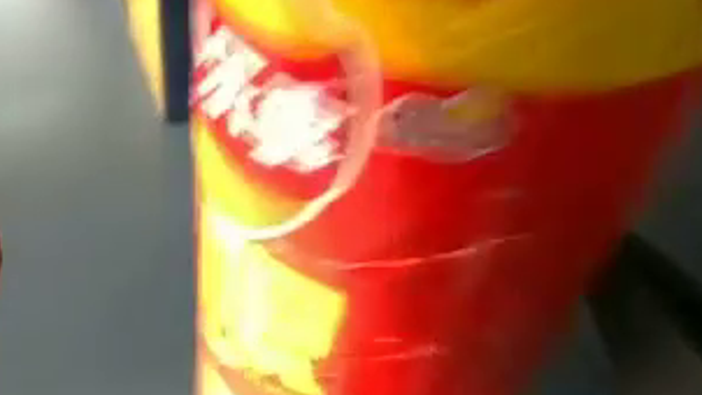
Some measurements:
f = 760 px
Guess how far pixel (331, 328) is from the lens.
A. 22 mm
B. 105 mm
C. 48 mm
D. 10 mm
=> B.
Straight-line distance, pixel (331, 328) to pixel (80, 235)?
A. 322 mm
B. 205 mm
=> B.
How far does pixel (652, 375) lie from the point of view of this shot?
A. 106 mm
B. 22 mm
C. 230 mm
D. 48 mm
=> A.
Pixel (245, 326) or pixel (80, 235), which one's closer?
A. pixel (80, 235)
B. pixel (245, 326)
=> B.
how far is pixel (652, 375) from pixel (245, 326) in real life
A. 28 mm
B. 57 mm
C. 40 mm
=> B.
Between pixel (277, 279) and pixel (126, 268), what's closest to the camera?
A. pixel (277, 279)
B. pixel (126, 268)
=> A.
